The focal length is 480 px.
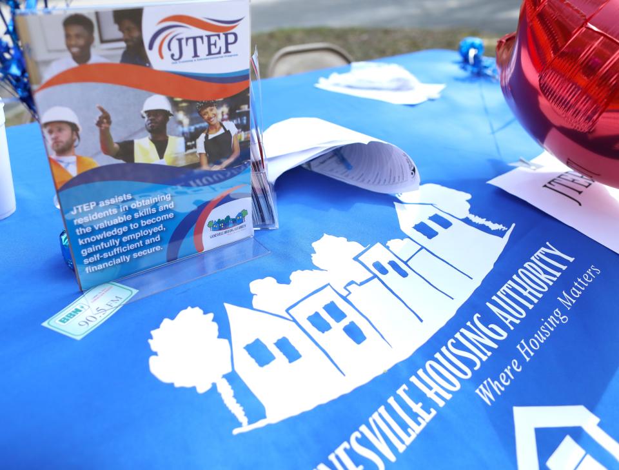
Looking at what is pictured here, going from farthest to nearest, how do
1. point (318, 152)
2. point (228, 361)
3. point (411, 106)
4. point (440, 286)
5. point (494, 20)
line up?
point (494, 20)
point (411, 106)
point (318, 152)
point (440, 286)
point (228, 361)

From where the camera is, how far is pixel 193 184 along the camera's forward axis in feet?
1.64

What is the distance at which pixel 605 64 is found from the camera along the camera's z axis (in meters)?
0.52

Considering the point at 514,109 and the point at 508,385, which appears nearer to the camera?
the point at 508,385

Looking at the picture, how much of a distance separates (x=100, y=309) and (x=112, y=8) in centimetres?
27

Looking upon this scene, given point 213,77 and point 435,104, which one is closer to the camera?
point 213,77

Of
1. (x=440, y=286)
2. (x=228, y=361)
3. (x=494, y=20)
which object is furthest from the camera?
(x=494, y=20)

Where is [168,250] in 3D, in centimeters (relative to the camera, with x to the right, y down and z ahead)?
(-15, 2, 52)

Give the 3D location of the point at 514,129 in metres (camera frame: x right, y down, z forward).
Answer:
(0.40, -0.21, 0.94)

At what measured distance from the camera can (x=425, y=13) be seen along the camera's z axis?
432 centimetres

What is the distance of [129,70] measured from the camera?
0.42m

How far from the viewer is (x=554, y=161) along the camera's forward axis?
813mm

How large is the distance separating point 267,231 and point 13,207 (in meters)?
0.33

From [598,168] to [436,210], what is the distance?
8.0 inches

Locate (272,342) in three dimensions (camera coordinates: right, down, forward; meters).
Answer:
(-0.03, 0.10, 0.45)

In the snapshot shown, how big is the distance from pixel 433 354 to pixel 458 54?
1123 millimetres

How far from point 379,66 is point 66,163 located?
0.92 meters

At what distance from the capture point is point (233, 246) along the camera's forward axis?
1.88ft

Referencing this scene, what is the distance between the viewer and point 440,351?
0.46 meters

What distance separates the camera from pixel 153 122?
449 mm

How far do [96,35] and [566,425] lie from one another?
20.0 inches

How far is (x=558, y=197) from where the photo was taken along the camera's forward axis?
71cm

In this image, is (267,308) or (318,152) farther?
(318,152)
